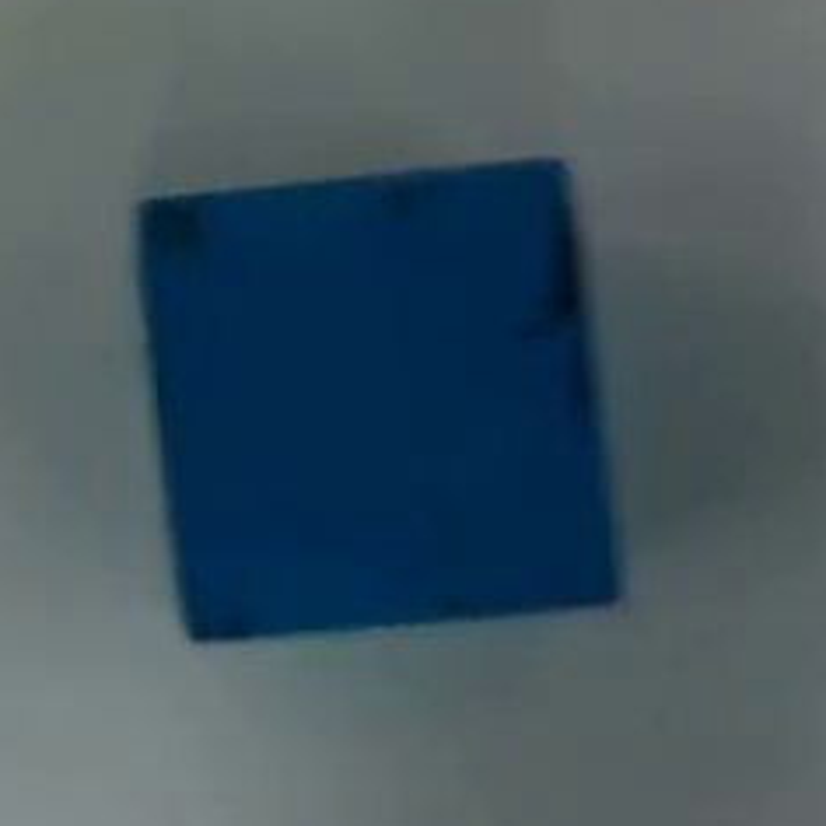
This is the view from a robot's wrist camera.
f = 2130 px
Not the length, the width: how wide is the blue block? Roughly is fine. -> around 48 mm
